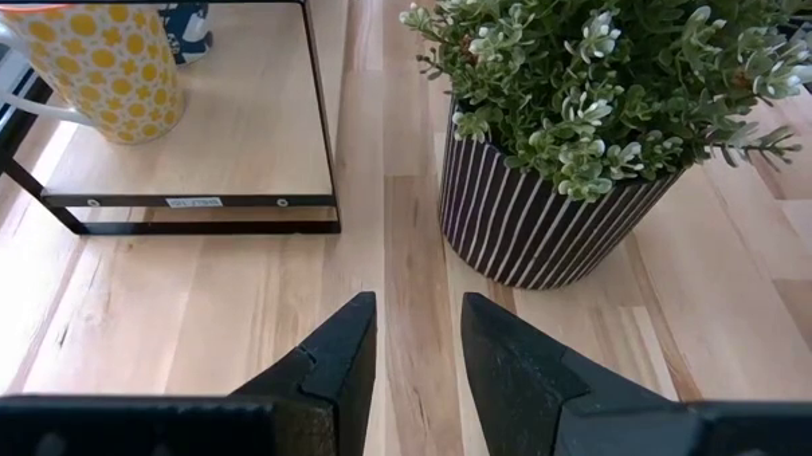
Input: From the wrist camera's view, which side of the yellow-dotted mug at (x=94, y=46) faces away from the gripper: left or right?
Output: Left
Input: On a round trip from its current spot to the yellow-dotted mug at (x=94, y=46) and back, does the gripper's return leg head left in the camera view?
Output: No
Input: Is more or less of the potted plant at (x=611, y=81) found on the photo's left half than on its right half?
Output: Less
